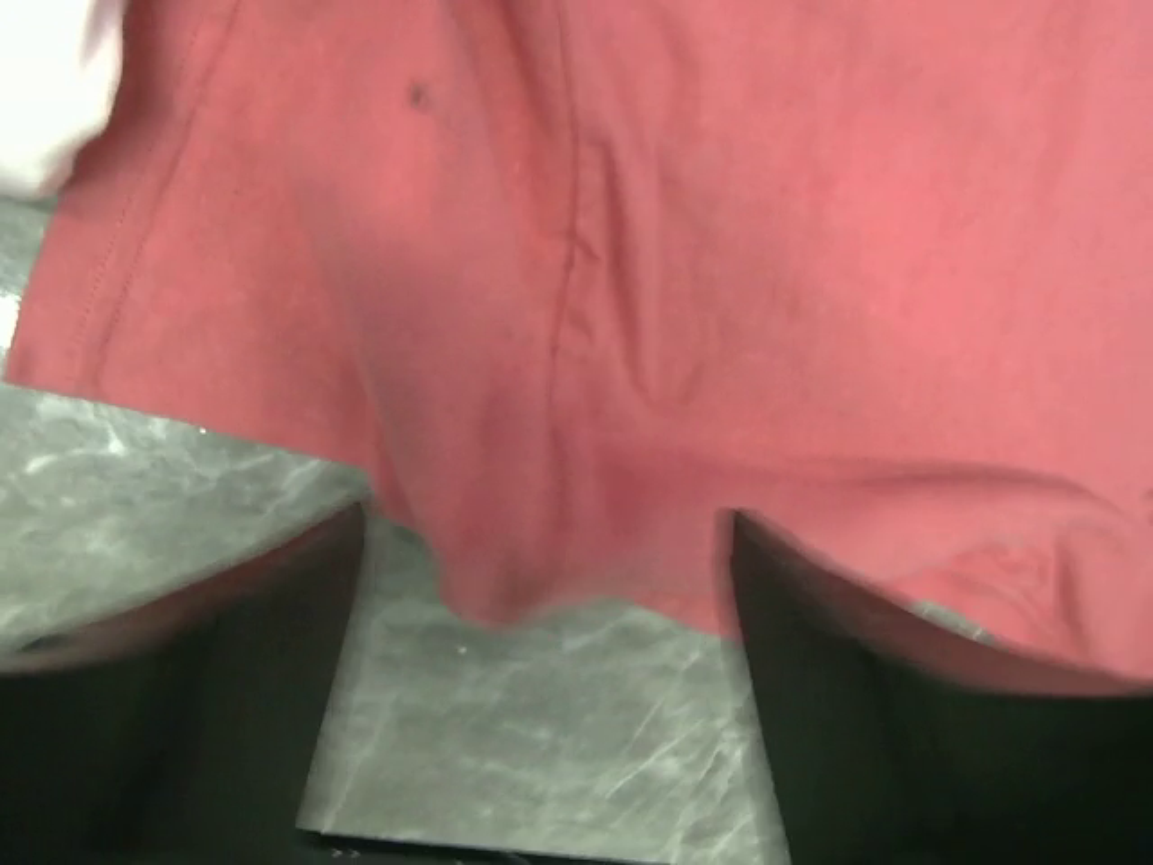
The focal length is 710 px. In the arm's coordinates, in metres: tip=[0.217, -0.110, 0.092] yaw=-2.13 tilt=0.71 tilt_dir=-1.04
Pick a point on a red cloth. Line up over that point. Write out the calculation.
Red cloth: at (606, 274)
Where the gripper would land: (461, 429)
Gap right in the picture ≈ 0.048 m
Gap up in the picture ≈ 0.048 m
Picture right, in the arm's axes = (cos(yaw), sin(yaw)) = (cos(-2.13), sin(-2.13)) = (-0.531, -0.848)
Picture up, in the arm's axes = (-sin(yaw), cos(yaw)) = (0.848, -0.531)
Move = gap right * picture right + gap up * picture up = 0.048 * (-0.531, -0.848) + 0.048 * (0.848, -0.531) = (0.015, -0.066) m
New position = tip + move = (0.217, -0.110) + (0.015, -0.066) = (0.232, -0.176) m
Length of the move = sqrt(0.015^2 + (-0.066)^2) = 0.068 m
Already lined up (within 0.02 m)? 0.068 >= 0.02, so no
